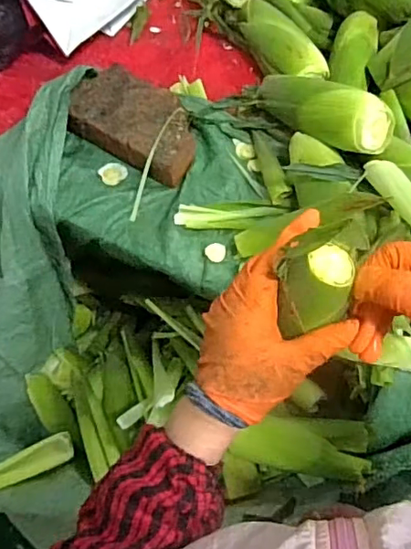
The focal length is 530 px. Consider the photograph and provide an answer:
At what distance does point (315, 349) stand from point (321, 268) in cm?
6.0

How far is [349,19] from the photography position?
77.1 cm

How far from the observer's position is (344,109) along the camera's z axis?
62.4 centimetres

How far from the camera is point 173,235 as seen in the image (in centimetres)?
68.7

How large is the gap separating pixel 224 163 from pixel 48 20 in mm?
322

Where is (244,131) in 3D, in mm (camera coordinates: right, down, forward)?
(59, -205, 747)

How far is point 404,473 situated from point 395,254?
15.17 inches

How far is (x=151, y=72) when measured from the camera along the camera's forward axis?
2.758ft

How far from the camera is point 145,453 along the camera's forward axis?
14.60 inches

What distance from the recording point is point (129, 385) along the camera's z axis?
865 mm

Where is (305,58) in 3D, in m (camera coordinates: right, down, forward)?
(0.146, -0.309, 0.734)

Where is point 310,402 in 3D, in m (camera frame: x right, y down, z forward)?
(0.152, 0.179, 0.747)

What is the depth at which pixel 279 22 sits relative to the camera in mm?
749

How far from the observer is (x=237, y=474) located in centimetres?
72.9

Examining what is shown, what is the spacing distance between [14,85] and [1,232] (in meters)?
0.228

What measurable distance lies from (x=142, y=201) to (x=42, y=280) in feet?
0.657

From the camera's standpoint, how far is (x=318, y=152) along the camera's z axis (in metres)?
0.666

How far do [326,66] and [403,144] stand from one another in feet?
0.590
